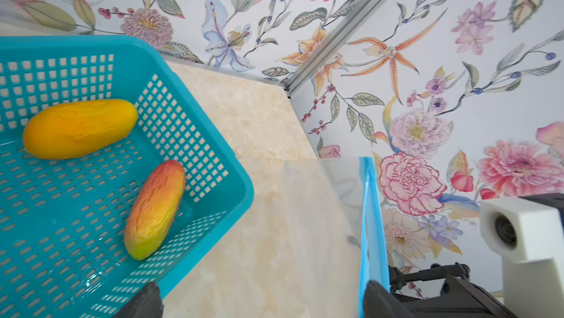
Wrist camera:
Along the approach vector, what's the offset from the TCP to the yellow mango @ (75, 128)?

about 189 mm

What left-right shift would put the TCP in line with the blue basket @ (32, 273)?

left: 222 mm

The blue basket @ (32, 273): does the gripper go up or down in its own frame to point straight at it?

down

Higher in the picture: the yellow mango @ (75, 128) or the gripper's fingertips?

the yellow mango @ (75, 128)

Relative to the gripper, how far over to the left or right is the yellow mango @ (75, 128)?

left: 208 mm

